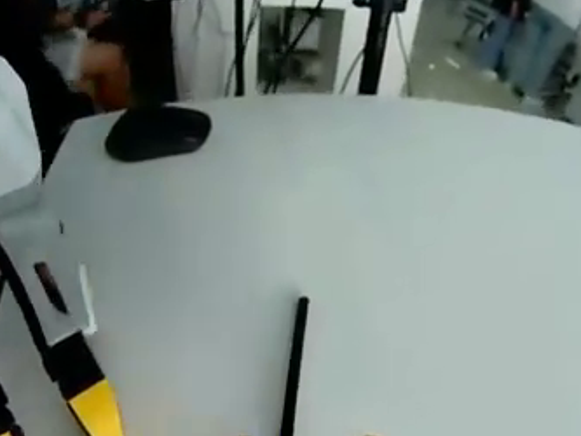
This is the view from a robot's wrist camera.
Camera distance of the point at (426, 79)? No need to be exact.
262 centimeters

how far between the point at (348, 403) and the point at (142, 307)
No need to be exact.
13 centimeters

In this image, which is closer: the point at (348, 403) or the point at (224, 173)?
The point at (348, 403)

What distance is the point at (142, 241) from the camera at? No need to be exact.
24 centimeters

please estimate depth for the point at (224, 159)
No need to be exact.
32 centimeters

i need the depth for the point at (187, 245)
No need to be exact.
24 centimeters

